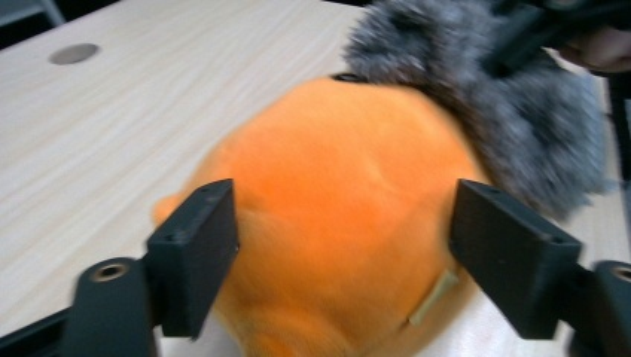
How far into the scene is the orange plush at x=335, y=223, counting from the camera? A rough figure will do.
10 cm
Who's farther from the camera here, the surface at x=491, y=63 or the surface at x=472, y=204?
The surface at x=491, y=63
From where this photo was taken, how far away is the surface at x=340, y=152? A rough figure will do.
11 cm
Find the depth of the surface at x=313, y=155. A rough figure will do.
11 cm
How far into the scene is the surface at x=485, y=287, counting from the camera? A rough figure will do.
8 cm
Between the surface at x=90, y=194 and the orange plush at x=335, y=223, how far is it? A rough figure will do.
20 cm
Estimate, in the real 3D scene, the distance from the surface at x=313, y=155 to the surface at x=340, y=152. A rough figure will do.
1 cm
